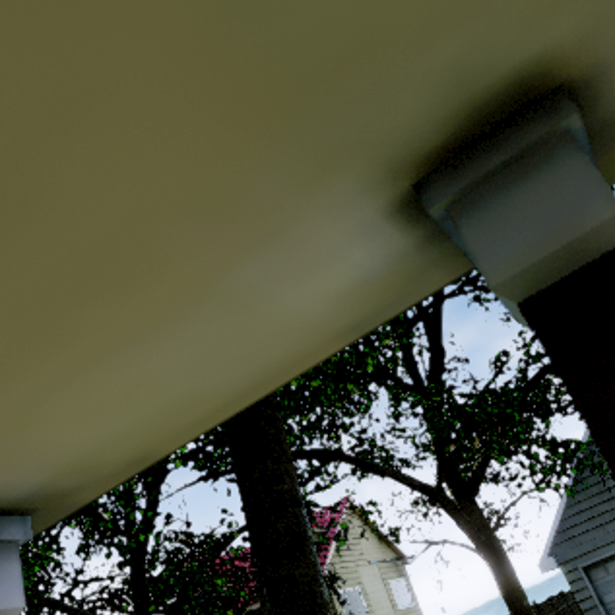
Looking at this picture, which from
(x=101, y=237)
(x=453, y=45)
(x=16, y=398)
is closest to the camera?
(x=453, y=45)

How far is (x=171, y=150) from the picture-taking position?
2.01 feet

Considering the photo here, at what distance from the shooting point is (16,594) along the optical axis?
1176 millimetres

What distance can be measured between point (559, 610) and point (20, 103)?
3415cm

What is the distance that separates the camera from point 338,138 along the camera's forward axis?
26.3 inches

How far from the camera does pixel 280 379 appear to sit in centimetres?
111

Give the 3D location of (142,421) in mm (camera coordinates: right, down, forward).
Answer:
(-278, 198, 1078)

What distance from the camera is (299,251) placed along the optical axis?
0.81m

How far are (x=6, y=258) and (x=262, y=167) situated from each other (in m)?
0.28

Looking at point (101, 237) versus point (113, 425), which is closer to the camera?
point (101, 237)

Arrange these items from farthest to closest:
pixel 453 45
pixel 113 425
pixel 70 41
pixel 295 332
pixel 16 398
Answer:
pixel 113 425 > pixel 295 332 > pixel 16 398 > pixel 453 45 > pixel 70 41

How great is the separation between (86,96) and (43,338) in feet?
1.19

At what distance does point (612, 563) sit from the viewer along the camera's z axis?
1559cm

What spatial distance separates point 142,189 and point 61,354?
12.1 inches

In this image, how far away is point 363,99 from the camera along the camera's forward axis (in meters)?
0.63

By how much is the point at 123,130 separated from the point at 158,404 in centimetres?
57

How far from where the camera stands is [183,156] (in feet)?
2.05

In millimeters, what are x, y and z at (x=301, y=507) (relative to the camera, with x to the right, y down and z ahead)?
(-39, 2019, 6171)

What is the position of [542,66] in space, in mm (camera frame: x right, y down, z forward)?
(258, -260, 671)

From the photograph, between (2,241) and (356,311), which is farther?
(356,311)

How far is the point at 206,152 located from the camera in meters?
0.63

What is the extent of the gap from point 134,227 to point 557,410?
13.6m

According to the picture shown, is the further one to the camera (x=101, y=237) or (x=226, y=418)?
(x=226, y=418)
